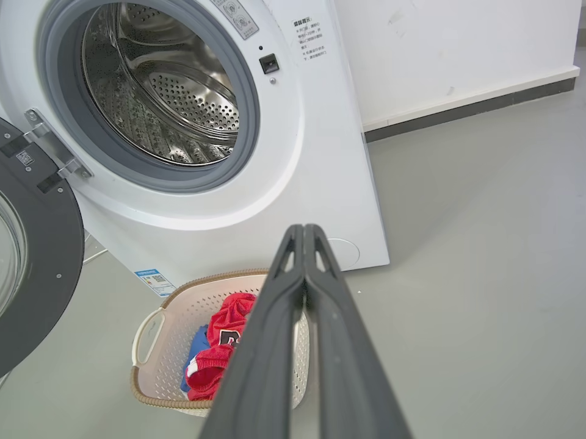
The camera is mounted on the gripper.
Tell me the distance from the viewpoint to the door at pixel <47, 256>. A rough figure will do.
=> 52 cm
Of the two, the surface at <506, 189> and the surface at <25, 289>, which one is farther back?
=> the surface at <506, 189>
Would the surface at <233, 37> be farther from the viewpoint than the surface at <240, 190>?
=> nope
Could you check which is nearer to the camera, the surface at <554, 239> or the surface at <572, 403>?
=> the surface at <572, 403>
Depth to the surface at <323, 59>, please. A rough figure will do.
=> 38 cm
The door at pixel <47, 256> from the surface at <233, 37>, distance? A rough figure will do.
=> 48 cm
